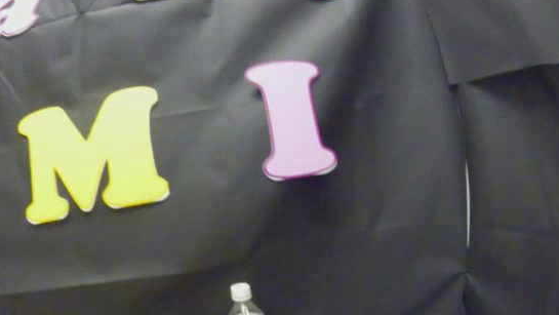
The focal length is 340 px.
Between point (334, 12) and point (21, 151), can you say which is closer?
point (21, 151)

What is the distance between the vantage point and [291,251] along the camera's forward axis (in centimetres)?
70.8

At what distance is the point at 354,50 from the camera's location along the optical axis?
0.82 meters

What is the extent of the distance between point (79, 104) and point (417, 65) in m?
0.88

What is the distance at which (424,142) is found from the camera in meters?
0.81

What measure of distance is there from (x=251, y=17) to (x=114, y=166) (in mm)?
546

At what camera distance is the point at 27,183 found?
0.61m

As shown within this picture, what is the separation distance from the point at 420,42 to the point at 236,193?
2.382 ft

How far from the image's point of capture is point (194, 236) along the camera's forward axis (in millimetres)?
668

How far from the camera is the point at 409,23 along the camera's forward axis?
0.88 m

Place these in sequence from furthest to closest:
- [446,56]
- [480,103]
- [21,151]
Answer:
[446,56], [480,103], [21,151]

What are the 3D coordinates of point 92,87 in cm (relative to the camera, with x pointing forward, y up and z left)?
(69.8, 22.3, 43.9)

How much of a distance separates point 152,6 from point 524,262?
3.842 ft

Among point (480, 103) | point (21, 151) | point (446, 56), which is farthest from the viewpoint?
point (446, 56)

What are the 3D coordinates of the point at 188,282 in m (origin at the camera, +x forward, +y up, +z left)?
(0.643, -0.301, 0.200)

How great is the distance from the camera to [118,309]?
595 millimetres

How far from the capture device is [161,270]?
2.083ft

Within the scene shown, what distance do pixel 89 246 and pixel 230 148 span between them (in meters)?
0.41

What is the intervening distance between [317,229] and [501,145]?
20.71 inches

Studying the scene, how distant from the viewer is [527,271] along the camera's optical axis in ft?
1.85

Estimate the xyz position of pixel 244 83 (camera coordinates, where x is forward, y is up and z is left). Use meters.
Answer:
(0.769, 0.204, 0.079)

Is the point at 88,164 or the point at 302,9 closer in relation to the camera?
the point at 88,164
